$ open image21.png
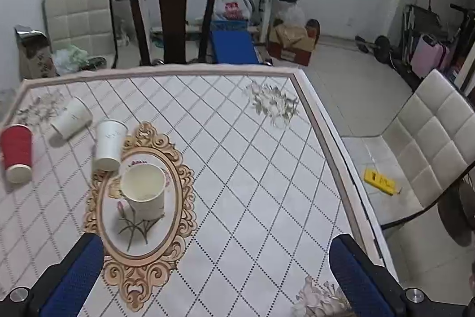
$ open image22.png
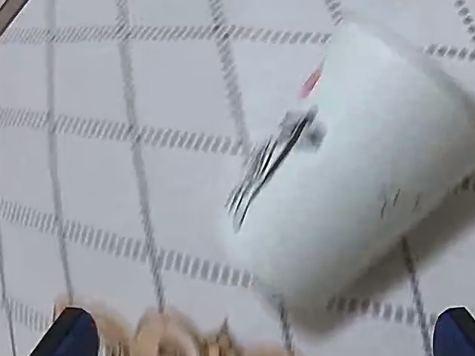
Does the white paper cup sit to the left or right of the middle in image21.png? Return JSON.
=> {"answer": "left"}
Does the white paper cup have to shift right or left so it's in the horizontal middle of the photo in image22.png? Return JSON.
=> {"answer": "left"}
